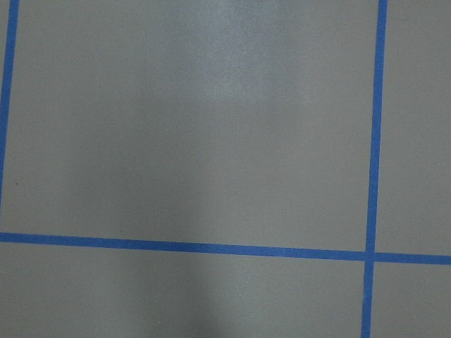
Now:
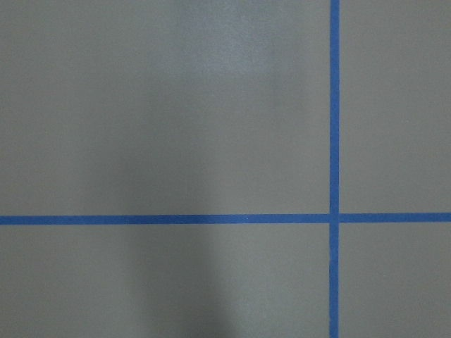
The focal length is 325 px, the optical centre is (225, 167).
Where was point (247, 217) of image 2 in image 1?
[284, 251]
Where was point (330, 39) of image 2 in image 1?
[374, 79]
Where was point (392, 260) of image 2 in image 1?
[424, 301]
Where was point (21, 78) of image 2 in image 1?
[63, 98]
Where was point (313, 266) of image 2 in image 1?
[347, 303]
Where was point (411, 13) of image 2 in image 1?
out of view
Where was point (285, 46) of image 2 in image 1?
[330, 83]
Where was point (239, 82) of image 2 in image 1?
[283, 115]
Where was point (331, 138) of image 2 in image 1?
[370, 176]
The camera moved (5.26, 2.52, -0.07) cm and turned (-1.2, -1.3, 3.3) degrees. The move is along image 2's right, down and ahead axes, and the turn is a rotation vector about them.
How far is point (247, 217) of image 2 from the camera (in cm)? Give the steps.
Match in image 1: (284, 251)
Lens distortion: small
Corrected for the turn = (284, 251) rotated by (1.2, 1.3, -3.3) degrees = (296, 240)
Shift in x = 296 - 247 = 49 px
Pixels from centre = 296 - 225 = 71 px
Depth = (focal length * move right - pixels from centre * move ahead) / shift = (325 * 5.26 - 71 * (-0.07)) / 49 = (1709.5 - (-4.97)) / 49 = 1714.47 / 49 = 35.0 cm
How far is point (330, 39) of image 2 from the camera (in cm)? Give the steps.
Match in image 1: (374, 79)
Lens distortion: small
Corrected for the turn = (374, 79) rotated by (1.2, 1.3, -3.3) degrees = (378, 62)
Shift in x = 378 - 330 = 48 px
Pixels from centre = 378 - 225 = 153 px
Depth = (focal length * move right - pixels from centre * move ahead) / shift = (325 * 5.26 - 153 * (-0.07)) / 48 = (1709.5 - (-10.71)) / 48 = 1720.21 / 48 = 35.8 cm
